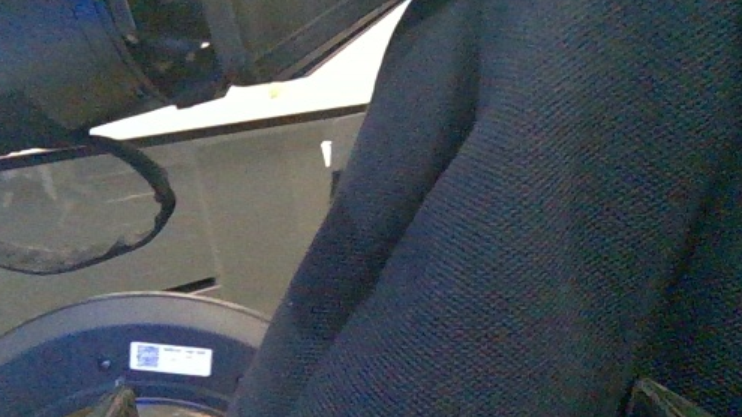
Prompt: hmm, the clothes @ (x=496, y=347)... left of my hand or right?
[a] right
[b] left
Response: [a] right

